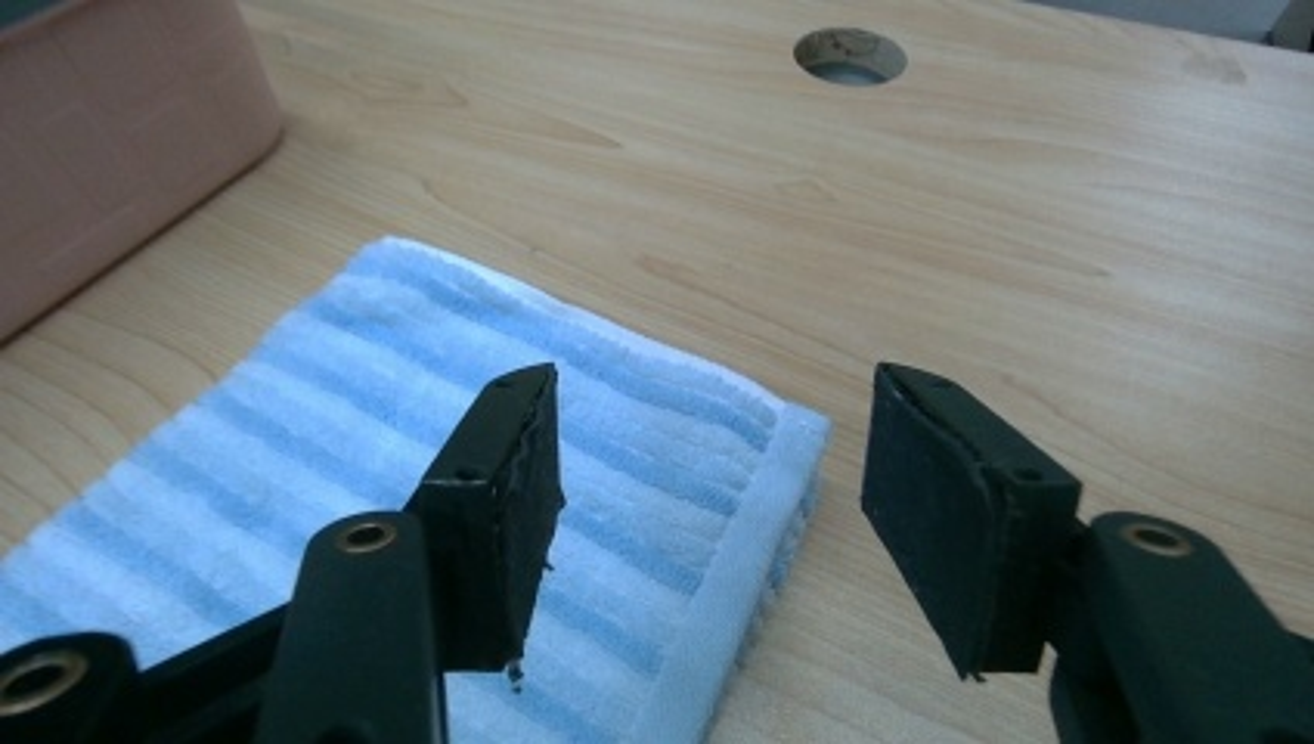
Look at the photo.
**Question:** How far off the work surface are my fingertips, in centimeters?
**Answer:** ~6.2 cm

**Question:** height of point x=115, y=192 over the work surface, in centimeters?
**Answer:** ~2.3 cm

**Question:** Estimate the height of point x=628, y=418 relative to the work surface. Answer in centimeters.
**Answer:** ~1.6 cm

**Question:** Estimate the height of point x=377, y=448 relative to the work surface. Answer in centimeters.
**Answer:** ~1.6 cm

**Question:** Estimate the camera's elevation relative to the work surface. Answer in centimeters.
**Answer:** ~15.6 cm

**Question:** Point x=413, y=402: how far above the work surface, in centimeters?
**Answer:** ~1.6 cm

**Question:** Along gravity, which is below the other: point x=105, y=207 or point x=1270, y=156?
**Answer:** point x=1270, y=156

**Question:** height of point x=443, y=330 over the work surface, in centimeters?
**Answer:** ~1.8 cm

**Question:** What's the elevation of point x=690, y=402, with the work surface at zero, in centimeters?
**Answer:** ~2.2 cm

